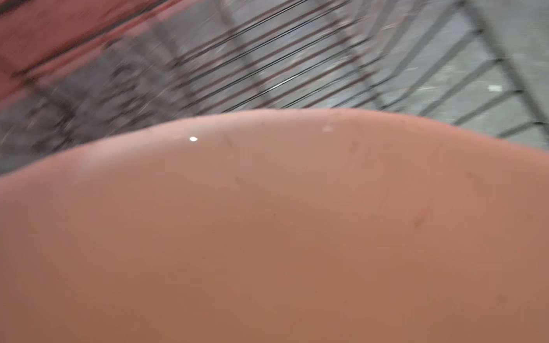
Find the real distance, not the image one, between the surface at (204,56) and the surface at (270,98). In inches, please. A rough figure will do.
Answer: 4
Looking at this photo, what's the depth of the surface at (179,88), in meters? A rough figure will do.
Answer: 0.33
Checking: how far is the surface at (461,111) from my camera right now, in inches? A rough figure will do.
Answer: 12
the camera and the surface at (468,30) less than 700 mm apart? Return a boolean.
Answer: True
